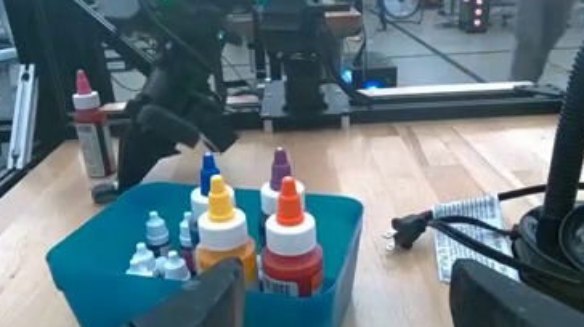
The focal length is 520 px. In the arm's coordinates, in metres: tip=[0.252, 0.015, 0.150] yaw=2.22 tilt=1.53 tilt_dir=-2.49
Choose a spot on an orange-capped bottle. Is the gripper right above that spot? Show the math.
Orange-capped bottle: pixel (227, 242)
Spot straight below the gripper: below the picture
Gap right in the picture ≈ -0.054 m
Gap up in the picture ≈ 0.159 m
Picture right, in the arm's axes = (cos(yaw), sin(yaw)) = (cos(2.22), sin(2.22)) = (-0.605, 0.797)
Picture up, in the arm's axes = (-sin(yaw), cos(yaw)) = (-0.797, -0.605)
Move = gap right · picture right + gap up · picture up = -0.054 · (-0.605, 0.797) + 0.159 · (-0.797, -0.605) = (-0.094, -0.139) m
Goal = tip + move = (0.252, 0.015) + (-0.094, -0.139) = (0.158, -0.124) m
Distance to move = √((-0.094)² + (-0.139)²) = 0.168 m
Lined up (within 0.02 m)? 0.168 ≥ 0.02, so no
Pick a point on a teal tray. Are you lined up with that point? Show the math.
Teal tray: pixel (291, 324)
Spot straight below the gripper: below the picture
Gap right in the picture ≈ -0.021 m
Gap up in the picture ≈ 0.138 m
Picture right, in the arm's axes = (cos(yaw), sin(yaw)) = (cos(2.22), sin(2.22)) = (-0.605, 0.797)
Picture up, in the arm's axes = (-sin(yaw), cos(yaw)) = (-0.797, -0.605)
Move = gap right · picture right + gap up · picture up = -0.021 · (-0.605, 0.797) + 0.138 · (-0.797, -0.605) = (-0.097, -0.100) m
Goal = tip + move = (0.252, 0.015) + (-0.097, -0.100) = (0.155, -0.085) m
Distance to move = √((-0.097)² + (-0.100)²) = 0.139 m
Lined up (within 0.02 m)? 0.139 ≥ 0.02, so no
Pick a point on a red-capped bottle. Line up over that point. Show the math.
Red-capped bottle: pixel (291, 257)
Spot straight below the gripper: below the picture
Gap right in the picture ≈ -0.019 m
Gap up in the picture ≈ 0.147 m
Picture right, in the arm's axes = (cos(yaw), sin(yaw)) = (cos(2.22), sin(2.22)) = (-0.605, 0.797)
Picture up, in the arm's axes = (-sin(yaw), cos(yaw)) = (-0.797, -0.605)
Move = gap right · picture right + gap up · picture up = -0.019 · (-0.605, 0.797) + 0.147 · (-0.797, -0.605) = (-0.106, -0.104) m
Goal = tip + move = (0.252, 0.015) + (-0.106, -0.104) = (0.146, -0.089) m
Distance to move = √((-0.106)² + (-0.104)²) = 0.148 m
Lined up already (within 0.02 m)? 0.148 ≥ 0.02, so no
